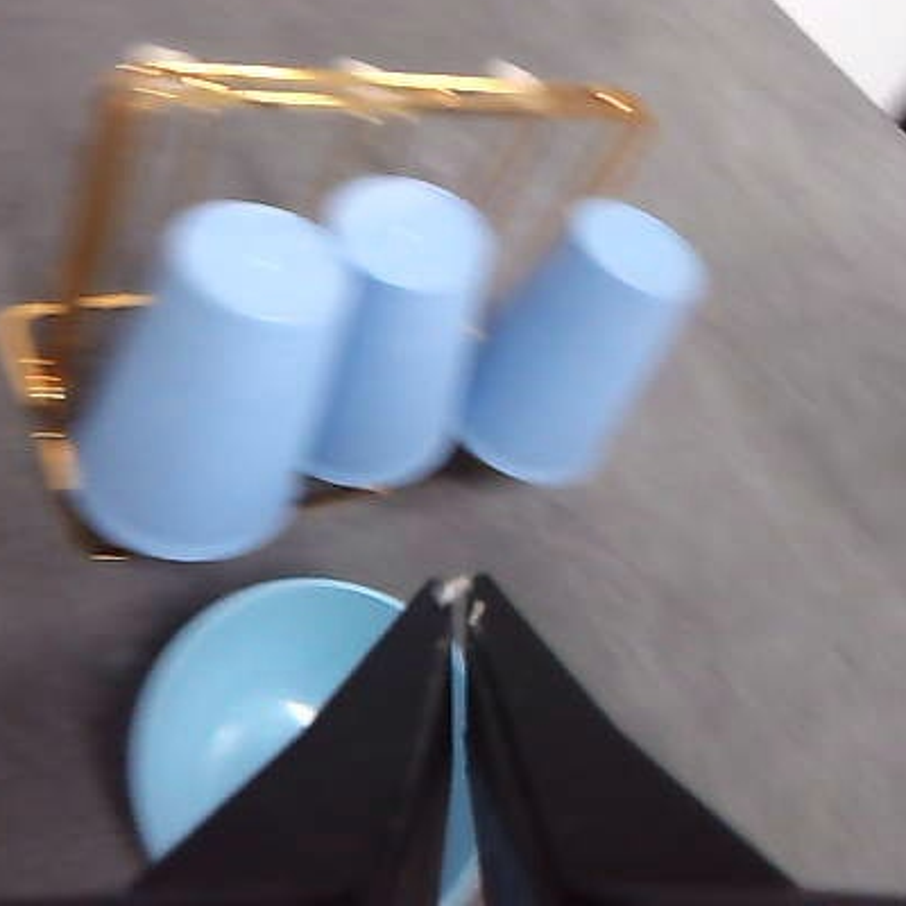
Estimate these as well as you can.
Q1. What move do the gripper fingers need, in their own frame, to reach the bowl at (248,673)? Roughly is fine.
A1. left 8 centimeters / down 16 centimeters / forward 20 centimeters

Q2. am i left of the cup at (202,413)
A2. no

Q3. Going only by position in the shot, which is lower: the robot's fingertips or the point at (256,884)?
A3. the point at (256,884)

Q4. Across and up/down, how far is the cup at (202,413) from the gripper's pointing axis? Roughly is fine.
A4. left 8 centimeters / down 6 centimeters

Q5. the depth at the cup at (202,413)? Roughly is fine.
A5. 32 centimeters

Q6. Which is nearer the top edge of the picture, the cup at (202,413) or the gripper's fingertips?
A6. the cup at (202,413)

